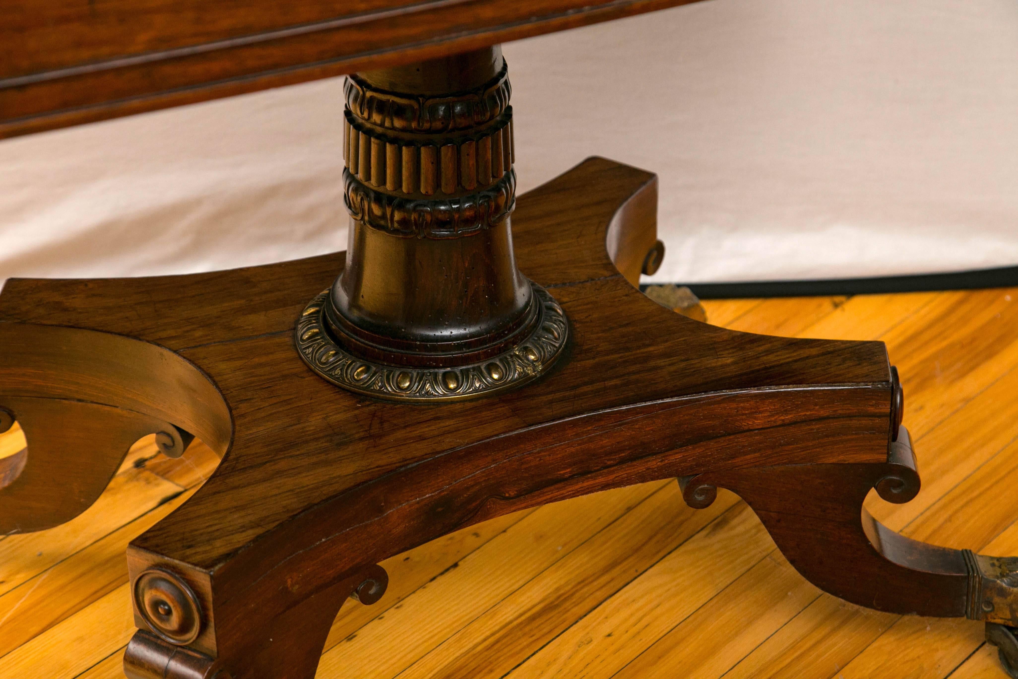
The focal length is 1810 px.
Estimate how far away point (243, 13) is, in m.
1.108
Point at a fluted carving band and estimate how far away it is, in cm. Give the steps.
Pixel: (431, 209)
Endpoints: (347, 209), (512, 209)
Size in pixels = 512 − 347 = 165 px
Real size ≈ 13.6 cm
Distance from the camera = focal length × real size / size in pixels = 1810 × 13.6 / 165 = 149.2 cm
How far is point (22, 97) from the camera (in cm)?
106.9
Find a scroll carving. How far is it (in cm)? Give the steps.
Pixel: (900, 471)
Endpoints: (896, 503), (904, 427)
Size in pixels = √((904 − 896)² + (503 − 427)²) = 76 px
Real size ≈ 6.6 cm
Distance from the camera = focal length × real size / size in pixels = 1810 × 6.6 / 76 = 157.2 cm
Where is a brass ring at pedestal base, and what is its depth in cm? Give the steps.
Pixel: (433, 378)
Endpoints: (304, 361), (557, 357)
Size in pixels = √((557 − 304)² + (361 − 357)²) = 253 px
Real size ≈ 21.5 cm
Distance from the camera = focal length × real size / size in pixels = 1810 × 21.5 / 253 = 153.8 cm
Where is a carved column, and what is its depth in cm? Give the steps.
Pixel: (431, 241)
Endpoints: (428, 400), (434, 61)
Size in pixels = √((434 − 428)² + (400 − 61)²) = 339 px
Real size ≈ 28.6 cm
Distance from the camera = focal length × real size / size in pixels = 1810 × 28.6 / 339 = 152.7 cm
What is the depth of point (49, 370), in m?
1.627
